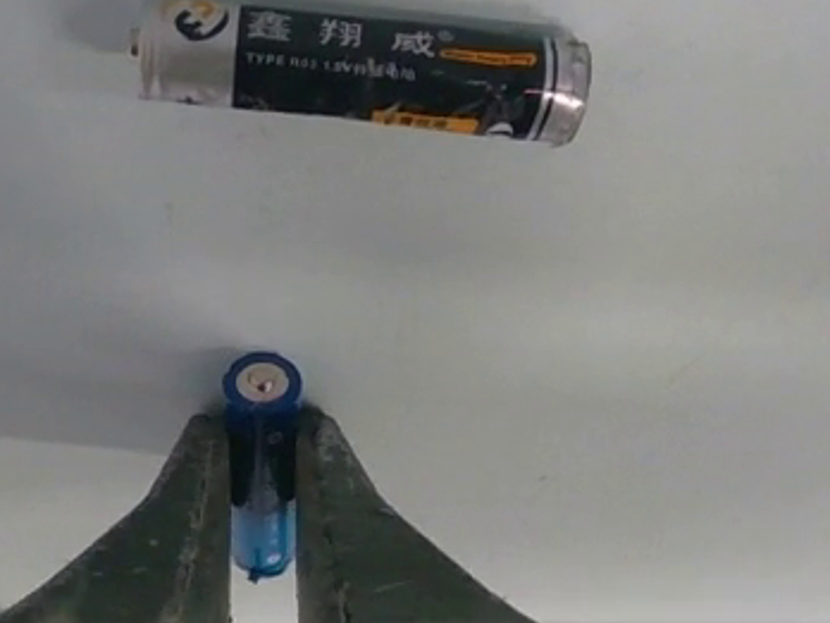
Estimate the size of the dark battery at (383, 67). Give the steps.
Physical span: about 4.2 cm
Edges: (132, 39), (587, 90)
Span in pixels = sqrt((587 - 132)^2 + (90 - 39)^2) = 458 px
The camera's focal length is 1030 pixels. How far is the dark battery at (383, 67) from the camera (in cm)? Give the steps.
Distance = focal length * physical span / span in pixels = 1030 * 4.2 / 458 = 9.4 cm
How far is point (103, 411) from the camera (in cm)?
14.5
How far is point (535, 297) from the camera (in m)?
0.125
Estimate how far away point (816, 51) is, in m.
0.099
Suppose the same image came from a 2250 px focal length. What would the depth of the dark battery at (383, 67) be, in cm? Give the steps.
Distance = focal length * physical span / span in pixels = 2250 * 4.2 / 458 = 20.6 cm
